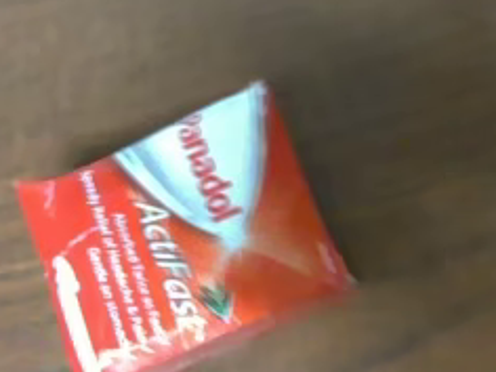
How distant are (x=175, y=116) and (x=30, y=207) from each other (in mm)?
64

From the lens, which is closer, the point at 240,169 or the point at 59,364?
the point at 240,169

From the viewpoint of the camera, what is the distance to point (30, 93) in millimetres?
264

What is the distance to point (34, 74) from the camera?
26.6cm

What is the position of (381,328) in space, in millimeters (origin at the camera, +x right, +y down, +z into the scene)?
(44, 46, 223)

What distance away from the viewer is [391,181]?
0.235 metres

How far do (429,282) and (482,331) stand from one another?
2.2cm

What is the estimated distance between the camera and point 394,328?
8.77 inches

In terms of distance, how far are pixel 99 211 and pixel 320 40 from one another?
0.344ft

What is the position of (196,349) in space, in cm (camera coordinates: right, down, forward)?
(-1.4, 4.6, 20.2)

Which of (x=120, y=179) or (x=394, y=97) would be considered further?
(x=394, y=97)

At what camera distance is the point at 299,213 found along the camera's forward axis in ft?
0.669

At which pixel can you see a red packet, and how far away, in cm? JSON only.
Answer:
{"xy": [181, 242], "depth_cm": 20.3}

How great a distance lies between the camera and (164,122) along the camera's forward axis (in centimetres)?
25.3

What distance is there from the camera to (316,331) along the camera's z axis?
0.742 ft

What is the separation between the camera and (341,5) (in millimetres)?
257

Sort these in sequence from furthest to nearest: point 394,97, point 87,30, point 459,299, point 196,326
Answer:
point 87,30, point 394,97, point 459,299, point 196,326

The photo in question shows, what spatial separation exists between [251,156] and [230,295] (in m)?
0.041
